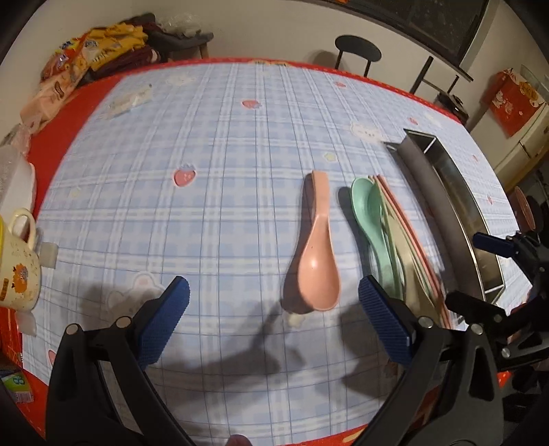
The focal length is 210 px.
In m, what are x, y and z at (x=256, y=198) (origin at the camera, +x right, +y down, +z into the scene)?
(-0.018, -0.021, 0.209)

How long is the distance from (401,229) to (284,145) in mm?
173

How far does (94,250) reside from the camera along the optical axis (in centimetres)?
15.6

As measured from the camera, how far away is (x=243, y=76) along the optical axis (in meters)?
0.332

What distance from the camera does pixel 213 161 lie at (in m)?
0.224

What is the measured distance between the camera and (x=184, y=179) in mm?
208

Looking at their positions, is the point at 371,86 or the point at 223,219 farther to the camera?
the point at 371,86

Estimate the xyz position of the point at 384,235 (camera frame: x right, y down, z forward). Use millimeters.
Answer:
(112, 16, 195)

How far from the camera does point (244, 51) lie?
0.878 meters

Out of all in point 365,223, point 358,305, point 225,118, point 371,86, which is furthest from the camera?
point 371,86

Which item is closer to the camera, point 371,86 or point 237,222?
point 237,222

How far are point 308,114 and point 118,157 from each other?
0.910ft

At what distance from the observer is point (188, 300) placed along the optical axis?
10.5cm

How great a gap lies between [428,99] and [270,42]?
1.250m

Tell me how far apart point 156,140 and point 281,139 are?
0.163m

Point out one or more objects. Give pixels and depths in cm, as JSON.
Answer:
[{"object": "checked tablecloth", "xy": [219, 213], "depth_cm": 19.6}, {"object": "green spoon", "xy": [369, 216], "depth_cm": 21.1}, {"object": "pink spoon", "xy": [317, 253], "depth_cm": 17.7}]

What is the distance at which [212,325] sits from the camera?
0.489ft

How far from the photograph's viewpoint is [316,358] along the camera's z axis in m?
0.146
